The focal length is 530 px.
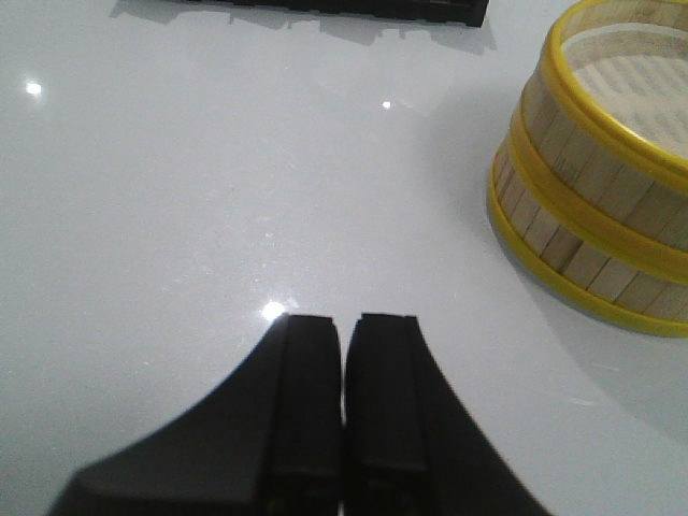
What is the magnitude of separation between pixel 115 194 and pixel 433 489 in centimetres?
37.5

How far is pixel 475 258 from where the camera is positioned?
0.380 metres

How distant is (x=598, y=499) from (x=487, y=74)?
39.8 centimetres

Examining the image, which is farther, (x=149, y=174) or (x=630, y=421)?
(x=149, y=174)

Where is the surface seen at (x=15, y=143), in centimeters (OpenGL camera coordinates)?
(-25.8, 7.1, -41.7)

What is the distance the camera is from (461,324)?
0.344 m

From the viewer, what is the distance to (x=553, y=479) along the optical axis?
285mm

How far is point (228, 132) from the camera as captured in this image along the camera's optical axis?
44.6cm

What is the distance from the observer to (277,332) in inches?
4.11

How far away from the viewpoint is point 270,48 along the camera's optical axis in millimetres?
536

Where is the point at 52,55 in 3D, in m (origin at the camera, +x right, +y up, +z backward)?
(-0.273, 0.167, -0.497)

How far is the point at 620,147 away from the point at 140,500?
288 mm

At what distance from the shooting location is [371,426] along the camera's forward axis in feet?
0.258

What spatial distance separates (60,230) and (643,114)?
0.401m

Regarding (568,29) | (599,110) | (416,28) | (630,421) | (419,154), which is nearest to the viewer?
(599,110)

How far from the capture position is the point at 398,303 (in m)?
0.349

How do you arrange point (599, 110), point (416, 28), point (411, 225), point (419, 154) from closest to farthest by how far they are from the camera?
point (599, 110) → point (411, 225) → point (419, 154) → point (416, 28)

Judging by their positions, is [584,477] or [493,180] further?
[493,180]

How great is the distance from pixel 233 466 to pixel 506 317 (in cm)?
30.9

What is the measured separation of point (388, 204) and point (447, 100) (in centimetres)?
15.6

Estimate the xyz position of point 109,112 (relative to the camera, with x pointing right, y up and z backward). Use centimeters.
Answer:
(-20.0, 10.3, -45.1)

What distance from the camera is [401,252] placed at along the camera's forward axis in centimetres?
37.9

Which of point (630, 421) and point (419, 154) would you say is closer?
point (630, 421)
